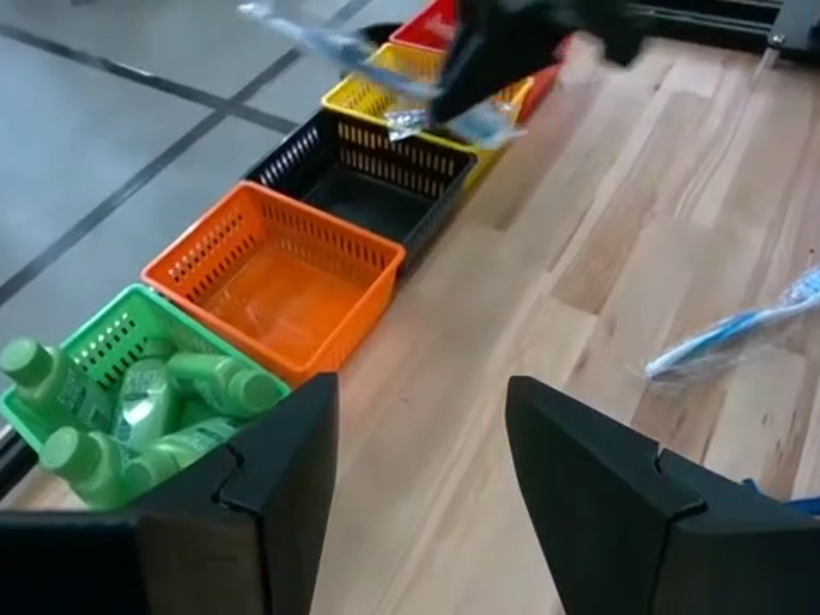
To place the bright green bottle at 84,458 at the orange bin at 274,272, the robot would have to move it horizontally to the right in the image.
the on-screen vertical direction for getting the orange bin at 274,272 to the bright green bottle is down
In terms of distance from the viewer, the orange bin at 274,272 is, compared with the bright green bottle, farther.
